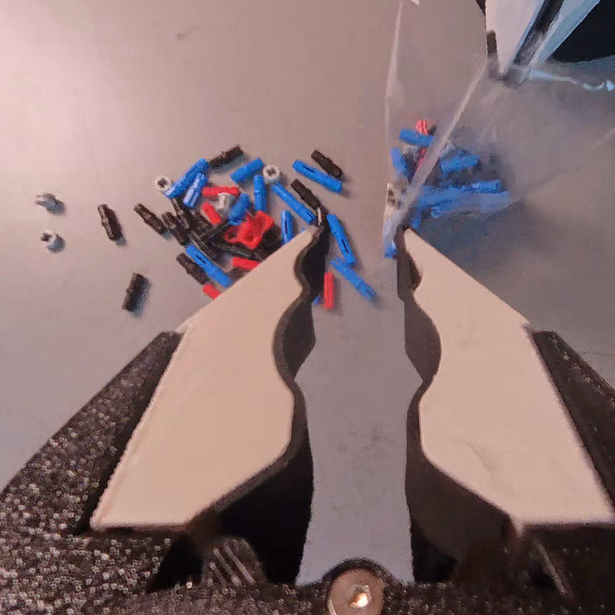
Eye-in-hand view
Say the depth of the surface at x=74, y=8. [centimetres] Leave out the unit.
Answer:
25.0
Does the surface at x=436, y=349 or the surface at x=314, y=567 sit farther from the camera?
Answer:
surface at x=314, y=567
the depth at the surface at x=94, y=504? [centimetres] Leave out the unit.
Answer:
7.1
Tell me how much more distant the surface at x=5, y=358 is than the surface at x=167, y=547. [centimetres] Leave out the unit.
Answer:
15.9
